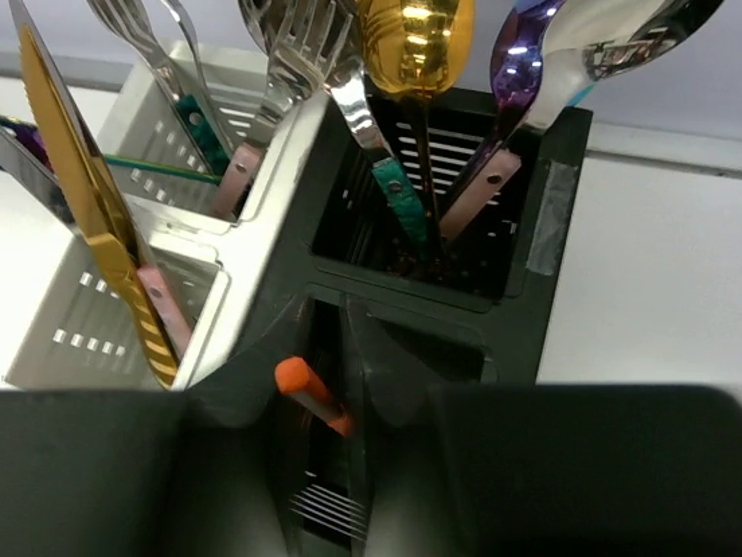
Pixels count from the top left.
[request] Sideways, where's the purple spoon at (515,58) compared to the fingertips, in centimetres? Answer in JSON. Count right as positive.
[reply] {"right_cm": 7.0}
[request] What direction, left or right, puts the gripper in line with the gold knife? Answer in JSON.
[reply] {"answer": "left"}
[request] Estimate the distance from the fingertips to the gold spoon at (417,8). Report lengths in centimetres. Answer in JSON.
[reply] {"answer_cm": 11.1}
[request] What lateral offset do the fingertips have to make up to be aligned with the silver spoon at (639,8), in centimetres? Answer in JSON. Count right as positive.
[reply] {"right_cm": 9.0}
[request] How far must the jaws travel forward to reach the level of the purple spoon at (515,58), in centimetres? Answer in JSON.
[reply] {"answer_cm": 9.4}
